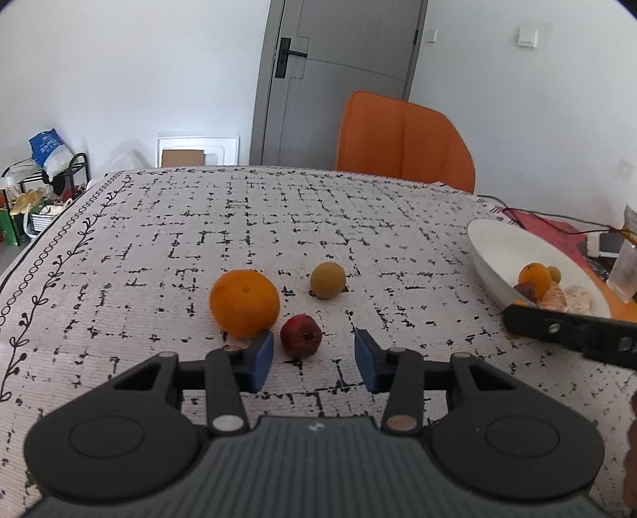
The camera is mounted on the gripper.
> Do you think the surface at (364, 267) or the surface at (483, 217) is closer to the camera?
surface at (364, 267)
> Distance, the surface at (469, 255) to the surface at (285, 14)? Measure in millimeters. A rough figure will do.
1565
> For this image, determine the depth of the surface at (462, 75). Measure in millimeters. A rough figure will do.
1074
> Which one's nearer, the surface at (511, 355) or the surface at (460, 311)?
surface at (511, 355)
